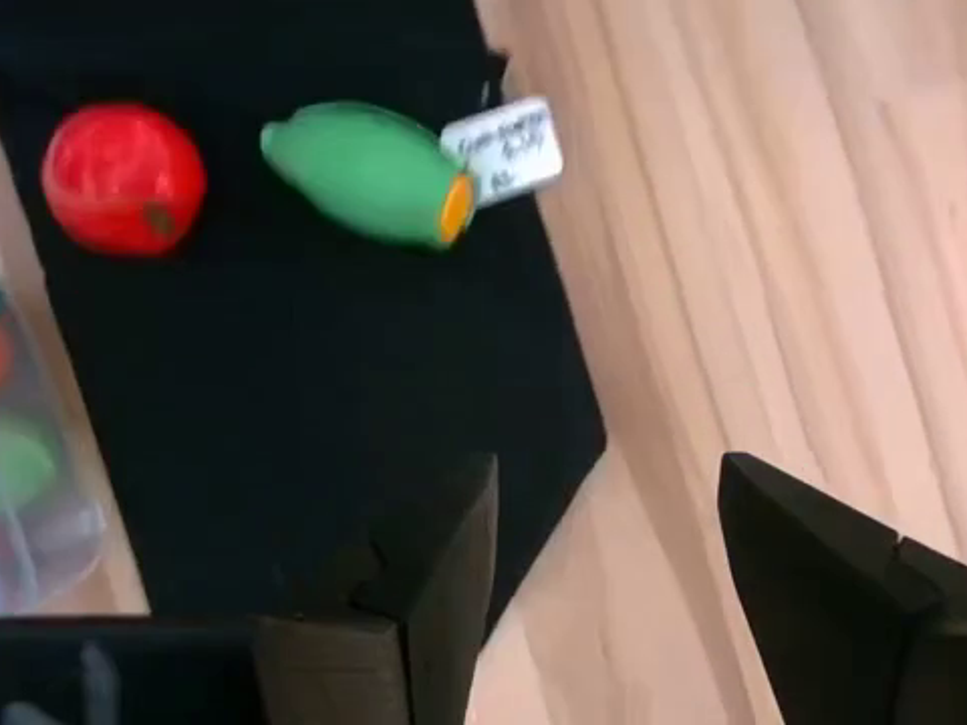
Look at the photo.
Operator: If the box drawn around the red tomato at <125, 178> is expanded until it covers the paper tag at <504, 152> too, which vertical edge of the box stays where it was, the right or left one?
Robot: Left
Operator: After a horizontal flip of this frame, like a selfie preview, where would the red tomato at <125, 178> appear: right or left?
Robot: Right
